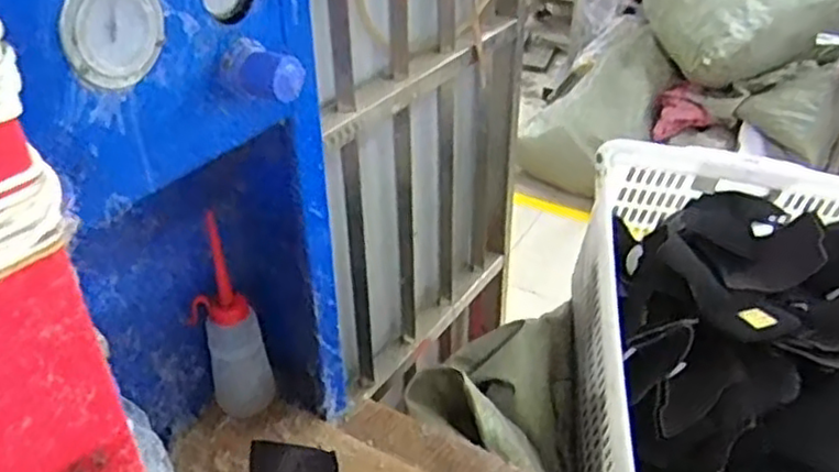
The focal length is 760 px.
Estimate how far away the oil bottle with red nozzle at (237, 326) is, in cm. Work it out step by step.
Edge pixels: (204, 214), (268, 406)
Real size ≈ 17.5 cm
Size in the image = sqrt((268 - 204)^2 + (406 - 214)^2) = 202 px
Distance = focal length * real size / size in the image = 760 * 17.5 / 202 = 65.8 cm
